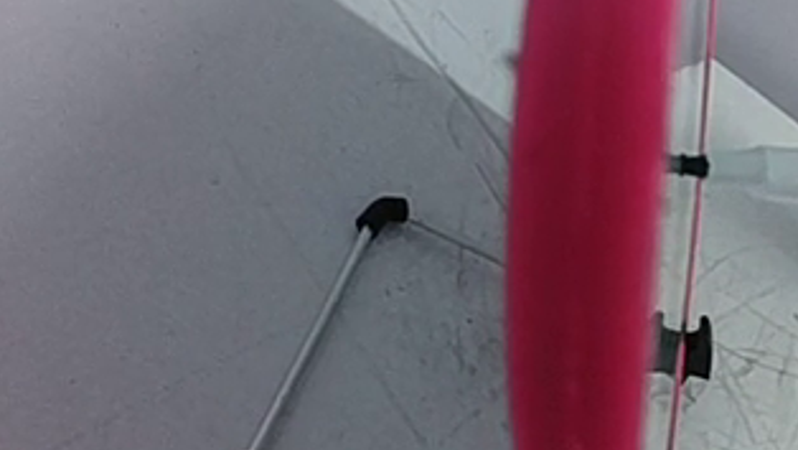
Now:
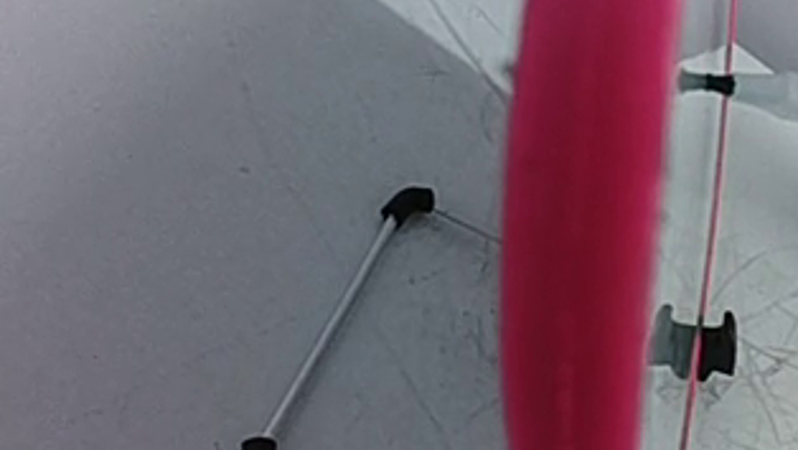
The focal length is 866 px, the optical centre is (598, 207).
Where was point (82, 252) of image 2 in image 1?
[55, 272]
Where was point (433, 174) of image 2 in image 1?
[405, 183]
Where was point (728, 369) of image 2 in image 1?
[703, 373]
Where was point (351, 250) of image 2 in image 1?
[327, 262]
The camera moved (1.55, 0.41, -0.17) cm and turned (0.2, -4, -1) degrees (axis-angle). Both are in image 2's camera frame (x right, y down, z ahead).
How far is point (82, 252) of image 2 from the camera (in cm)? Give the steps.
Match in image 1: (55, 272)
Lens distortion: too large to triangulate
Estimated depth ≈ 27.6 cm
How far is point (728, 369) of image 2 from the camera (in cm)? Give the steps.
Match in image 1: (703, 373)
Lens distortion: small
Without the rotation = (703, 373) rotated by (-0.2, 4, 1) degrees = (762, 380)
Disparity in x = 762 - 728 = 34 px
Pixels from centre = 762 - 598 = 164 px
Depth = (focal length · move right - pixels from centre · move ahead) / disparity = (866 · 1.55 - 164 · (-0.17)) / 34 = (1342.3 - (-27.88)) / 34 = 1370.18 / 34 = 40.3 cm
